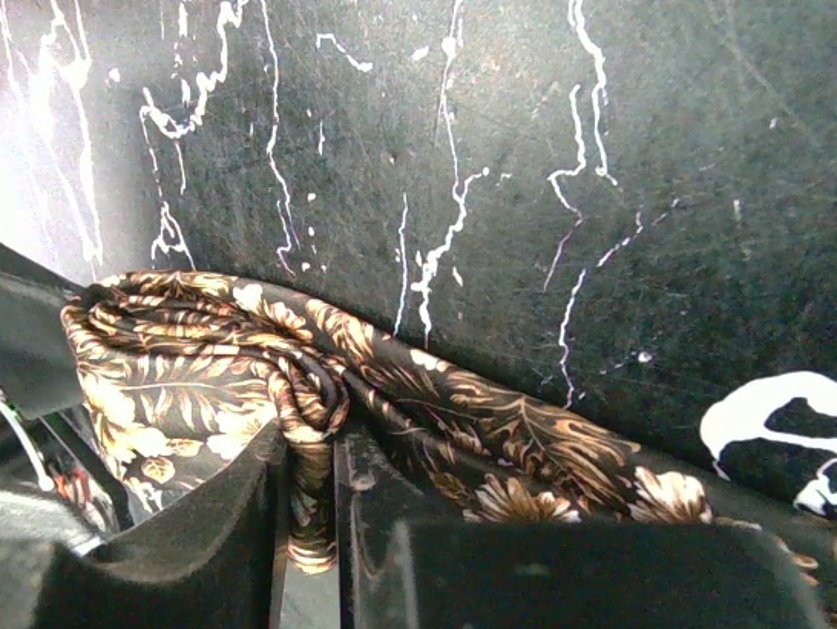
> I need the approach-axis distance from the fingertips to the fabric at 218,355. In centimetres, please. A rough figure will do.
1
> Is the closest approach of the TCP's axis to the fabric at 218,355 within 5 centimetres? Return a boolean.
true
